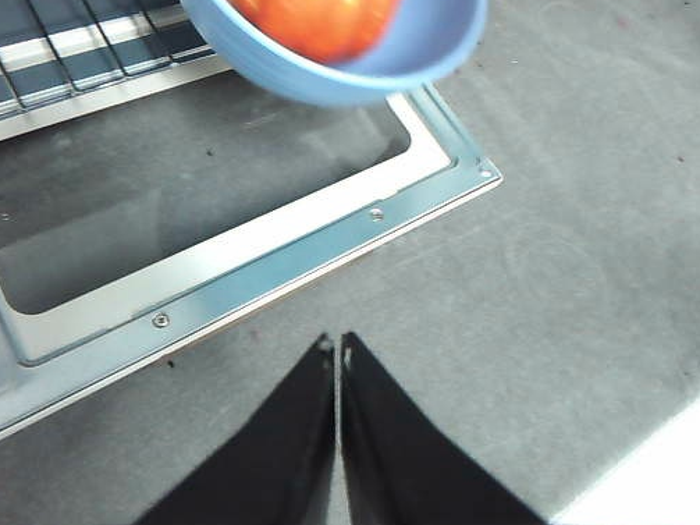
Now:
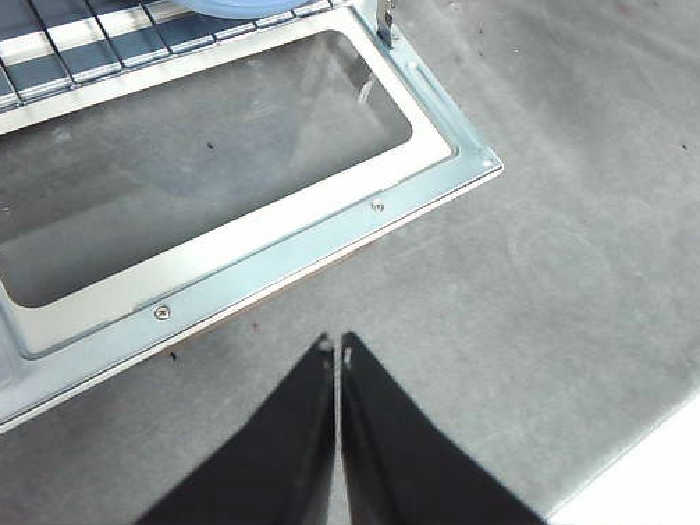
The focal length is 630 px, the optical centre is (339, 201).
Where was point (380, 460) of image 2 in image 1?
on the gripper
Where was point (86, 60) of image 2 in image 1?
[88, 67]
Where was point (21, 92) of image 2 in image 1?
[22, 98]
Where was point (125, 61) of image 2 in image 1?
[127, 69]
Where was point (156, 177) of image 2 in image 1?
[156, 184]
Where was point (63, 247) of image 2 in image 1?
[62, 253]
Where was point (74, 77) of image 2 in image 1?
[75, 83]
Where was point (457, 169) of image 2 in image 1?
[455, 179]
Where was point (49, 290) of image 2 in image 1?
[48, 297]
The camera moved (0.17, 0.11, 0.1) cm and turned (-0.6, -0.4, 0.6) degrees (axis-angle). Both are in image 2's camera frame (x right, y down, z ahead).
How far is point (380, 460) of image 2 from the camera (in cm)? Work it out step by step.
Match in image 1: it moves with the camera, so can't triangulate
Depth ≈ 7.7 cm
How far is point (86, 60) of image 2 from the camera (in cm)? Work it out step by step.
Match in image 1: (88, 67)
Lens distortion: small
With the camera's turn undone = (88, 67) rotated by (0.6, 0.4, -0.6) degrees = (91, 63)
Shift in x = 91 - 86 = 5 px, too small to triangulate
Depth ≈ 33.9 cm
